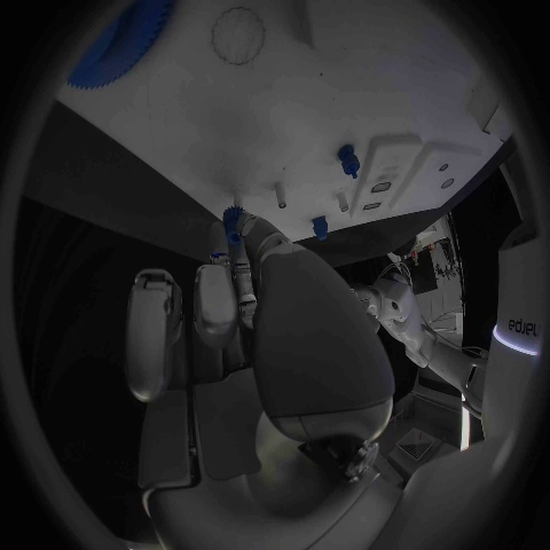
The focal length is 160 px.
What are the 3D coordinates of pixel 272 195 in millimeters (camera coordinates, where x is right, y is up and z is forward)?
(0, 67, 154)

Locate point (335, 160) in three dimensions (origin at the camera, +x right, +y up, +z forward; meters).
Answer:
(0.057, 0.082, 0.117)

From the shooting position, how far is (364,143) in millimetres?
98

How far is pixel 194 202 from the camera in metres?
0.138

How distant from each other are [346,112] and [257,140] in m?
0.065

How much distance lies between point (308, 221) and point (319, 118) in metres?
0.146

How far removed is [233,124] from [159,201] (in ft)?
0.324

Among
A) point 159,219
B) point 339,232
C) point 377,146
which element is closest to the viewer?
point 377,146

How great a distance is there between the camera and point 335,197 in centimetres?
17.1

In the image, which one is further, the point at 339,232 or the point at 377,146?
the point at 339,232

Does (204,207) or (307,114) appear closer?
(307,114)

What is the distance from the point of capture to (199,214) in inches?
6.32

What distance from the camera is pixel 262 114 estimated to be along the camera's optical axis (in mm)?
76

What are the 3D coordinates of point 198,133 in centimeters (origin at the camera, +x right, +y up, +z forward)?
(-4.7, 7.4, 7.7)

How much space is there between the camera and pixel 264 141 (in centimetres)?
9.5

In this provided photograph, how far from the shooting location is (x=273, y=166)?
0.389ft

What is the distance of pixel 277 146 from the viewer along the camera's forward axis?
0.100m

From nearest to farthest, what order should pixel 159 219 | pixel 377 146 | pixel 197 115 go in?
pixel 197 115, pixel 377 146, pixel 159 219

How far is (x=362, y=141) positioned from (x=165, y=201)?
185 mm

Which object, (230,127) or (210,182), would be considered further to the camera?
(210,182)

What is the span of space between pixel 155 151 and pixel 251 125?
2.74 inches

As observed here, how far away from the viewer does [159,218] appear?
14.5cm

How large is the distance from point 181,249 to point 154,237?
0.181 feet
